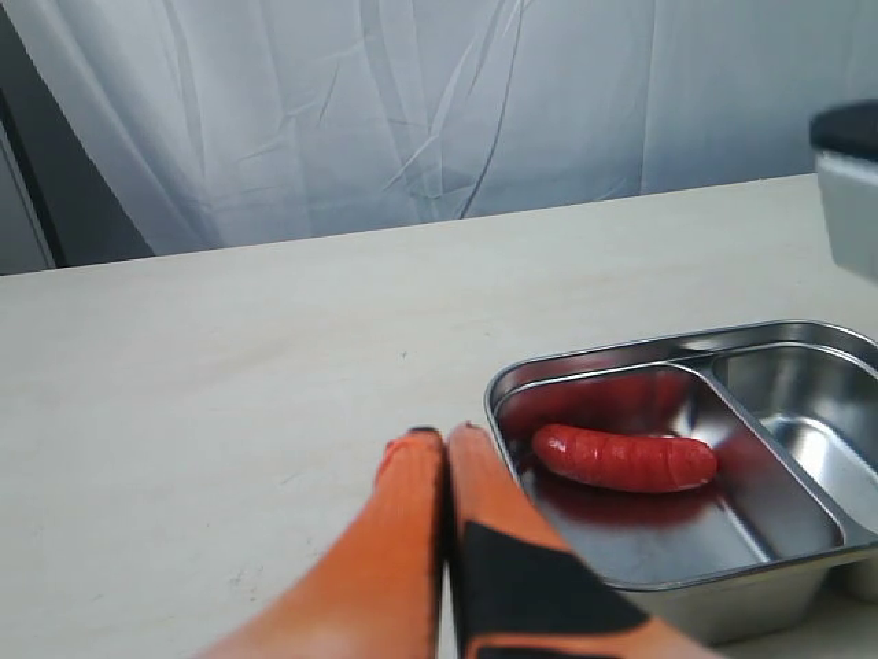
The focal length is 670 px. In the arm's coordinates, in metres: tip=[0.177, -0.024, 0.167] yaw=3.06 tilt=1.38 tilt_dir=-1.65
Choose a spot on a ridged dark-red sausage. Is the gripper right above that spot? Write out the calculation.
Ridged dark-red sausage: pixel (626, 459)
Going straight down, the gripper lands: below the image
Gap right in the image: about 0.095 m
Gap up in the image: about 0.170 m
Image right, in the arm's axes = (cos(yaw), sin(yaw)) = (cos(3.06), sin(3.06)) = (-0.997, 0.082)
Image up, in the arm's axes = (-sin(yaw), cos(yaw)) = (-0.082, -0.997)
Move = gap right * image right + gap up * image up = 0.095 * (-0.997, 0.082) + 0.170 * (-0.082, -0.997) = (-0.109, -0.162) m
New position = tip + move = (0.177, -0.024) + (-0.109, -0.162) = (0.068, -0.186) m
Length of the move = sqrt((-0.109)^2 + (-0.162)^2) = 0.195 m
Lined up (within 0.02 m)? 0.195 >= 0.02, so no
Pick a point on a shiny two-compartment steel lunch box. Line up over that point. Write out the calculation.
Shiny two-compartment steel lunch box: pixel (591, 370)
Going straight down, the gripper lands: below the image
Gap right in the image: about 0.083 m
Gap up in the image: about 0.213 m
Image right, in the arm's axes = (cos(yaw), sin(yaw)) = (cos(3.06), sin(3.06)) = (-0.997, 0.082)
Image up, in the arm's axes = (-sin(yaw), cos(yaw)) = (-0.082, -0.997)
Move = gap right * image right + gap up * image up = 0.083 * (-0.997, 0.082) + 0.213 * (-0.082, -0.997) = (-0.100, -0.206) m
New position = tip + move = (0.177, -0.024) + (-0.100, -0.206) = (0.077, -0.230) m
Length of the move = sqrt((-0.100)^2 + (-0.206)^2) = 0.229 m
Already lined up (within 0.02 m)? 0.229 >= 0.02, so no
